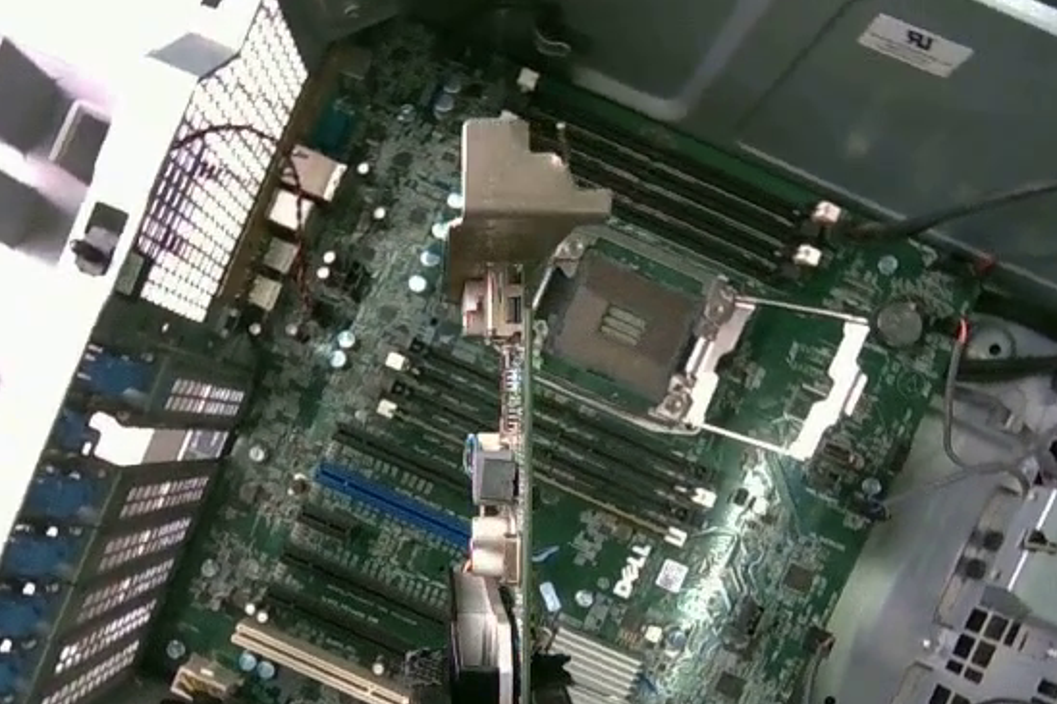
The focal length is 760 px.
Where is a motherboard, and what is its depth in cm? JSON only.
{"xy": [737, 363], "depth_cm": 34.4}
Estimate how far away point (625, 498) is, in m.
0.345
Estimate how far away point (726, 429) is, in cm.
34.5
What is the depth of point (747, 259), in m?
0.339
